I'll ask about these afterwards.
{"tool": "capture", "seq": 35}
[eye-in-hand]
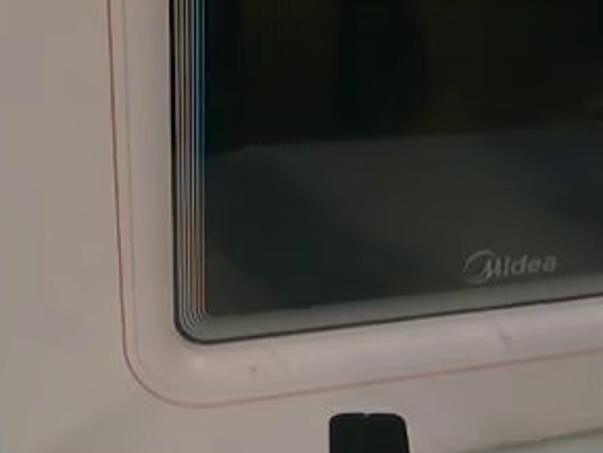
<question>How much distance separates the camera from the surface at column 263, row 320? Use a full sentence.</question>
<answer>The camera is separated from the surface at column 263, row 320 by 10.5 inches.</answer>
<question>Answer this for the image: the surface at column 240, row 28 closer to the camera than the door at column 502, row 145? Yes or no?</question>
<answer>Yes.</answer>
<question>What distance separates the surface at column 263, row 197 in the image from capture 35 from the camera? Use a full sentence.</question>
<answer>Measured from the camera, the surface at column 263, row 197 in the image from capture 35 is 9.6 inches away.</answer>
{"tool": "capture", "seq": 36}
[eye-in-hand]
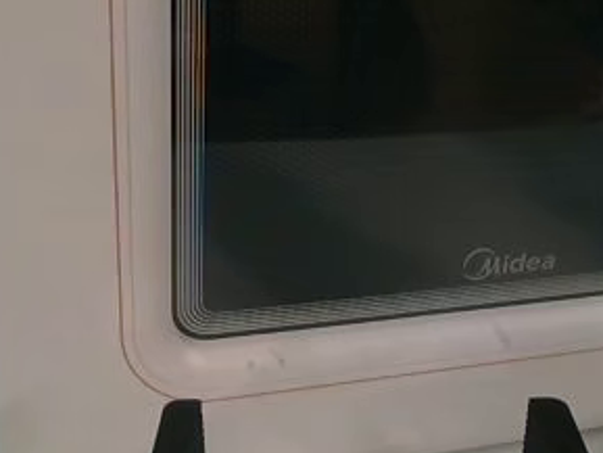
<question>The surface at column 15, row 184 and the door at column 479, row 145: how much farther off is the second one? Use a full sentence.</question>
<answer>How much farther the door at column 479, row 145 is than the surface at column 15, row 184 from the camera: 1.6 inches.</answer>
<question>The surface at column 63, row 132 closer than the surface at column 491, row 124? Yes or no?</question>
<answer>Yes.</answer>
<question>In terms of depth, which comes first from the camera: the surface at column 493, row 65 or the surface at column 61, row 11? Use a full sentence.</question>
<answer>Between the surface at column 61, row 11 and the surface at column 493, row 65, the nearer to the camera turns out to be the surface at column 61, row 11.</answer>
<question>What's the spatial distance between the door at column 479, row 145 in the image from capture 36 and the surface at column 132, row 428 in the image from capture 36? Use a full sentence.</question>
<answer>The direct distance between the door at column 479, row 145 in the image from capture 36 and the surface at column 132, row 428 in the image from capture 36 works out to 5.5 inches.</answer>
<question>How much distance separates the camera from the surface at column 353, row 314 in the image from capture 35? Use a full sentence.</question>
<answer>The depth of the surface at column 353, row 314 in the image from capture 35 is 10.8 inches.</answer>
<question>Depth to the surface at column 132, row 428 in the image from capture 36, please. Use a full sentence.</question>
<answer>The camera's distance to the surface at column 132, row 428 in the image from capture 36 comes out to 10.5 inches.</answer>
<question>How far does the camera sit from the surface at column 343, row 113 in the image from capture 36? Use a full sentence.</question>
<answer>The surface at column 343, row 113 in the image from capture 36 has a depth from the camera of 9.4 inches.</answer>
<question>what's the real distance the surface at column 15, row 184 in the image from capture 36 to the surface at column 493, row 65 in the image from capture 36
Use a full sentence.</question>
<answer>The estimated distance from the surface at column 493, row 65 in the image from capture 36 to the surface at column 15, row 184 in the image from capture 36 is 5.5 inches.</answer>
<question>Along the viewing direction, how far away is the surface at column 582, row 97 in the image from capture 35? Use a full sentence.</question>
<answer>The camera sees the surface at column 582, row 97 in the image from capture 35 at a depth of 10.2 inches.</answer>
